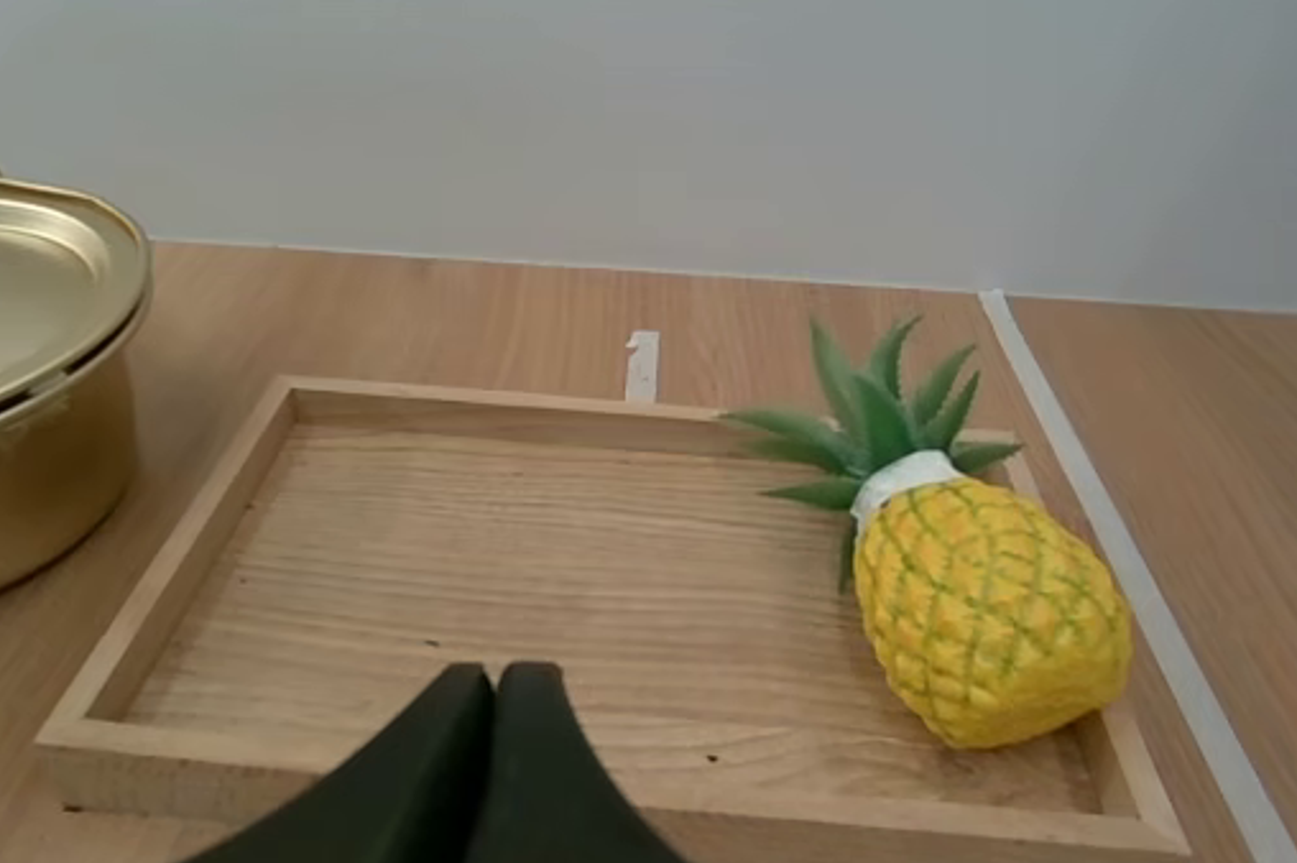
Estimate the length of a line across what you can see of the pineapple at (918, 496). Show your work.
True size ≈ 13.3 cm
Endpoints: (812, 325), (1059, 725)
Apparent size = √((1059 - 812)² + (725 - 325)²) = 470 px
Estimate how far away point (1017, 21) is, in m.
0.405
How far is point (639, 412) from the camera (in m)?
0.344
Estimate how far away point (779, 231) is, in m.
0.467
